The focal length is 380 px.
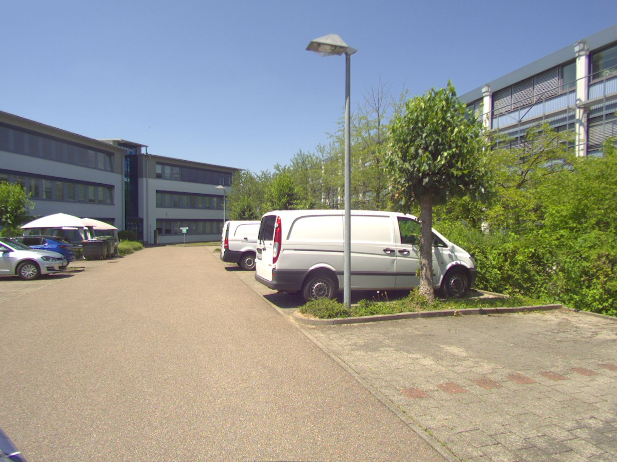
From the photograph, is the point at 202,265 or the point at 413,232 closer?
the point at 413,232

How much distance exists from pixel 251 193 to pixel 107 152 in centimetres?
1490

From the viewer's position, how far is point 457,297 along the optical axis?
8378mm

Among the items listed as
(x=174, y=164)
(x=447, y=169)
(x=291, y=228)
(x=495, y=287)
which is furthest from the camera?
(x=174, y=164)

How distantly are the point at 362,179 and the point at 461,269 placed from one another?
48.6ft

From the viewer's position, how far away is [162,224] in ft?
145

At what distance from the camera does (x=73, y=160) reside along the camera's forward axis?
107 ft

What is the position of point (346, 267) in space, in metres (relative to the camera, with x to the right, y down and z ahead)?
(0.63, 0.59, 6.48)

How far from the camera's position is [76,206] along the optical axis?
32887mm

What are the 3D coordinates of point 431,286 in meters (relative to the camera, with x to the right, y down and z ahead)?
(2.18, 0.96, 6.96)

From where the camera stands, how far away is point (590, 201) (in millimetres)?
8949

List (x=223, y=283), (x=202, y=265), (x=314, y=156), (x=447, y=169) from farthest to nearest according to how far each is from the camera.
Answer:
(x=314, y=156) → (x=202, y=265) → (x=223, y=283) → (x=447, y=169)

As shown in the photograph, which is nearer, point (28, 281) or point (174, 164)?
point (28, 281)

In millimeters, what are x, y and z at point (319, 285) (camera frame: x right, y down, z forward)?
(208, 1019, 7488)

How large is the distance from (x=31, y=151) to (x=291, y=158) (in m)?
22.0

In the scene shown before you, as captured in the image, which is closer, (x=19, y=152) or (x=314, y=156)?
(x=19, y=152)

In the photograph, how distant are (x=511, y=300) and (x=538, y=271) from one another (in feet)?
4.84

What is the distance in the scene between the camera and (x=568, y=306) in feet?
23.9

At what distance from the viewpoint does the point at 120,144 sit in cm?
4018

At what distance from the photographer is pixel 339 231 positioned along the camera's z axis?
767 cm

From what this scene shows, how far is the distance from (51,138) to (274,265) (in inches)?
1238

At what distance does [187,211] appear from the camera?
4699cm

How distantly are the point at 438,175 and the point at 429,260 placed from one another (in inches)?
57.8
